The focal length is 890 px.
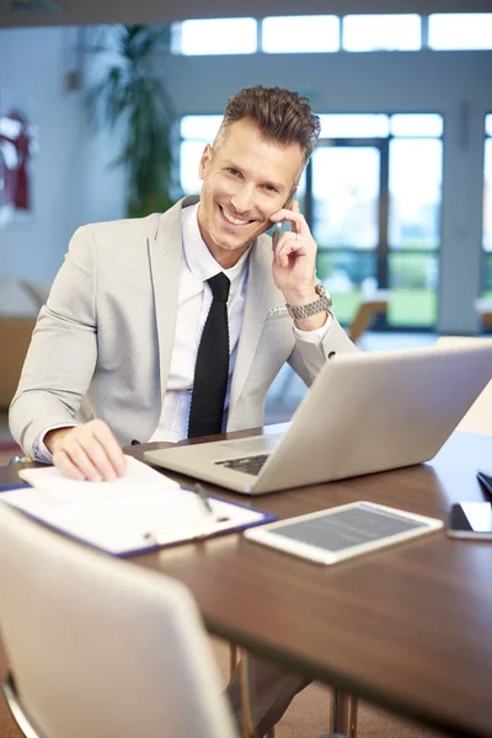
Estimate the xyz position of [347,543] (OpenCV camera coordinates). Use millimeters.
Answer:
(119, 204, 1047)

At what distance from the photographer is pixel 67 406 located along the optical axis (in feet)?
5.76

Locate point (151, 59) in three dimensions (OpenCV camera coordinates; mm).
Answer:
(-1249, -4105, 11836)

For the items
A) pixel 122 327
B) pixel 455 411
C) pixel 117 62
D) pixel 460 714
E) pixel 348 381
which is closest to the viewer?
pixel 460 714

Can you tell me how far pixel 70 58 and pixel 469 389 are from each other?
9.64 metres

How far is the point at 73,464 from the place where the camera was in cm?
126

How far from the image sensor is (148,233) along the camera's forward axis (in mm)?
1978

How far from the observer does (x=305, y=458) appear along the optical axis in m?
1.25

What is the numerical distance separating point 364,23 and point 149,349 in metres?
11.1

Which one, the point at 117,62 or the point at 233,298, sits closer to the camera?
the point at 233,298

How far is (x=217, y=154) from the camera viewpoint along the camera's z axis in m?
1.97

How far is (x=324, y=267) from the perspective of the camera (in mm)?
12578

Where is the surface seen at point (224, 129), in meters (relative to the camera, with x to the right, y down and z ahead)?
(-0.05, -0.53, 1.97)

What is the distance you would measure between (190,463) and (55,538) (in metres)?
0.71

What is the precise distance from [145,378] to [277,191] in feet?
1.63

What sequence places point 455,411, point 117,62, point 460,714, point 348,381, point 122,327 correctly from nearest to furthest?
point 460,714
point 348,381
point 455,411
point 122,327
point 117,62

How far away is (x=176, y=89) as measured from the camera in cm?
1250

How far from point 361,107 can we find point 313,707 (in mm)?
10877

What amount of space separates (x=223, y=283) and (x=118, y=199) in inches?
406

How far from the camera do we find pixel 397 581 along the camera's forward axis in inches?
37.1

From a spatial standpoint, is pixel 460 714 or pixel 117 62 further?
pixel 117 62

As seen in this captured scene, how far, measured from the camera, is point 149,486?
3.96ft
